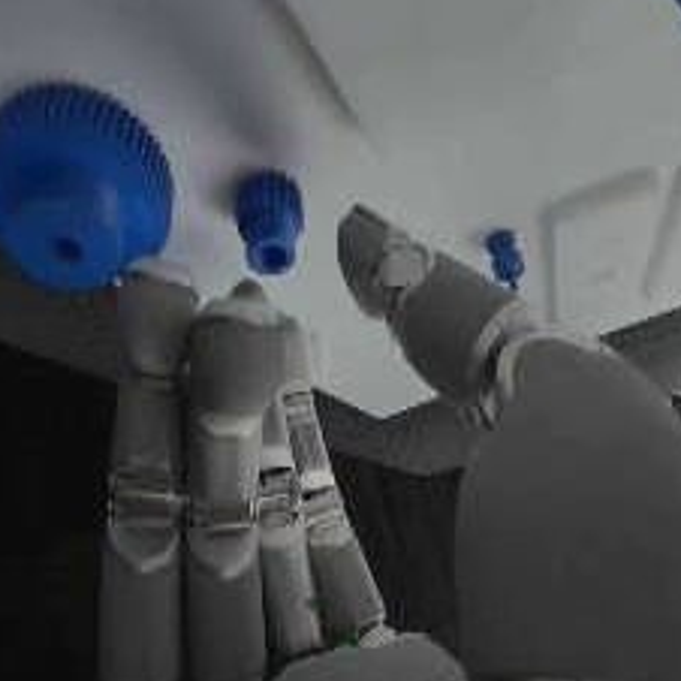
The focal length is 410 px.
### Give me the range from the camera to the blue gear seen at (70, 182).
9.4 centimetres

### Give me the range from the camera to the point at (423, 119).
10.7 centimetres

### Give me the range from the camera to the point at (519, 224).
16.2 centimetres

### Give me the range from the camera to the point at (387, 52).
8.9 centimetres

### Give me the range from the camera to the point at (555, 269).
18.2 centimetres

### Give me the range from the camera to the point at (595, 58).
9.4 centimetres

